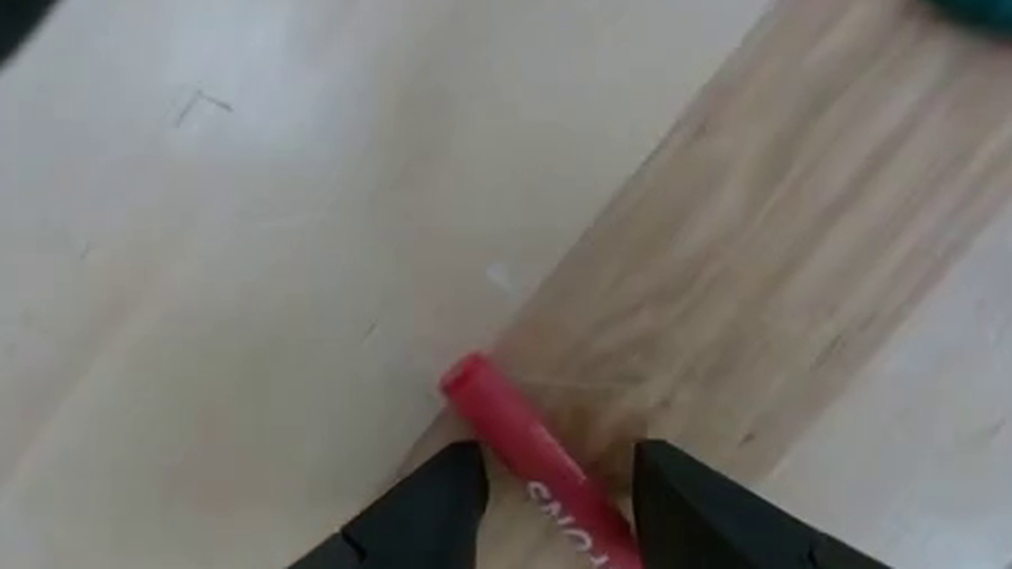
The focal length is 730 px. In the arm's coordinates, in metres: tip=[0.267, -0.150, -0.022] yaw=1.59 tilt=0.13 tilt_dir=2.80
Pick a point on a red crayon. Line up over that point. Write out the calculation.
Red crayon: at (540, 486)
Spot straight below the gripper: (557, 478)
Error right in the image ≈ -0.004 m
Error up in the image ≈ 0.004 m
Image right, in the arm's axes = (cos(yaw), sin(yaw)) = (cos(1.59), sin(1.59)) = (-0.019, 1.000)
Image up, in the arm's axes = (-sin(yaw), cos(yaw)) = (-1.000, -0.019)
Move = error right × image right + error up × image up = -0.004 × (-0.019, 1.000) + 0.004 × (-1.000, -0.019) = (-0.004, -0.004) m
New position = tip + move = (0.267, -0.150) + (-0.004, -0.004) = (0.263, -0.154) m
Length of the move = √((-0.004)² + (-0.004)²) = 0.006 m
Lined up before the move (within 0.02 m)? 0.006 < 0.02, so yes
